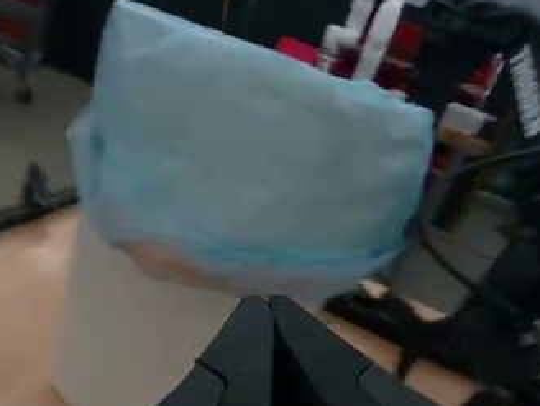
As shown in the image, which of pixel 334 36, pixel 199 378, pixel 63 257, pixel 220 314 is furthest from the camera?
pixel 334 36

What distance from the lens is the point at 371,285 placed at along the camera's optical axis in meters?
0.79

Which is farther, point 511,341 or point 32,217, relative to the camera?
point 32,217

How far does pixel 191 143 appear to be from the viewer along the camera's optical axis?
277 mm

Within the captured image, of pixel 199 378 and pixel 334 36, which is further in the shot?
pixel 334 36

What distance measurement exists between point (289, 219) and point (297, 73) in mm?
78

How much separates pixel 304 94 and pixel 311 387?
212 millimetres

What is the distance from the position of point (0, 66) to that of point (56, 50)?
546 millimetres

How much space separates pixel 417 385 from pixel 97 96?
0.50m

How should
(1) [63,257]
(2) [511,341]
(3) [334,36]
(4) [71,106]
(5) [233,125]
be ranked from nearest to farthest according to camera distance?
(5) [233,125], (2) [511,341], (1) [63,257], (3) [334,36], (4) [71,106]

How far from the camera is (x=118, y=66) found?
0.951ft

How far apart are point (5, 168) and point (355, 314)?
8.403 feet

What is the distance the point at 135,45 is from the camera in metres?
0.29

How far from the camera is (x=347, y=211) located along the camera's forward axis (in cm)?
30.0

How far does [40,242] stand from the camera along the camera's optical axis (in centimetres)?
59.1

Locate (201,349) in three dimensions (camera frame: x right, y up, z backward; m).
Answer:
(-0.044, -0.094, -0.334)

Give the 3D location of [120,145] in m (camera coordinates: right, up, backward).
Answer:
(-0.082, 0.031, -0.286)

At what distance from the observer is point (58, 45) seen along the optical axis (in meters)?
4.76

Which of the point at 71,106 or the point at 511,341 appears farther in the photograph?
the point at 71,106

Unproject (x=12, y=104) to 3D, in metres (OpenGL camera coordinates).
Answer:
(-1.900, 0.728, -3.798)

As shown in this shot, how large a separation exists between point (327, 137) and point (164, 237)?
10.0cm

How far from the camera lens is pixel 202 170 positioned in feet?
0.92

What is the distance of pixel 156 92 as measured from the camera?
278 millimetres
